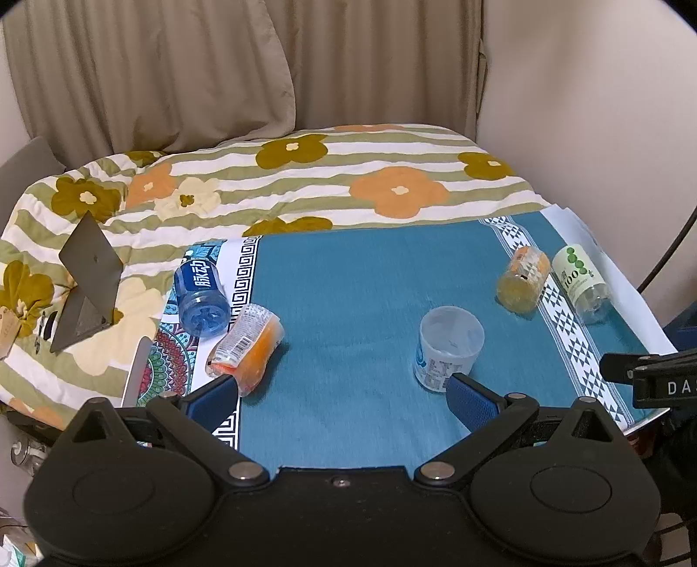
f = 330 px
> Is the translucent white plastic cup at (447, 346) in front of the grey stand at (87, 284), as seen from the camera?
yes
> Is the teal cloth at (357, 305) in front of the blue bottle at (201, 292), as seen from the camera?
no
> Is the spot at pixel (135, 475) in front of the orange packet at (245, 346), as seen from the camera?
yes
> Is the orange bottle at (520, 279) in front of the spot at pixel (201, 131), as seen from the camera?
yes
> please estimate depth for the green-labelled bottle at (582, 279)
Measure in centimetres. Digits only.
35.3
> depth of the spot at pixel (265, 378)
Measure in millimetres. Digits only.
345
